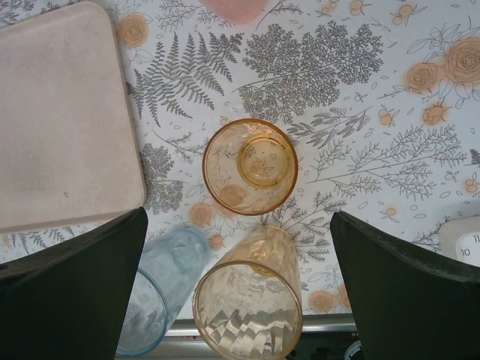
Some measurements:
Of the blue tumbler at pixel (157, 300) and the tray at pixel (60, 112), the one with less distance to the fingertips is the blue tumbler.
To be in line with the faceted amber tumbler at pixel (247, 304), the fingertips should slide 0.3 inches right.
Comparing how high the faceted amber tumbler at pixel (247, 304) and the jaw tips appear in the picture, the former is lower.
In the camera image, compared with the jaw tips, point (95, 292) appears lower.
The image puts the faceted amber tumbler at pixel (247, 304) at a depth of 9.9 inches.
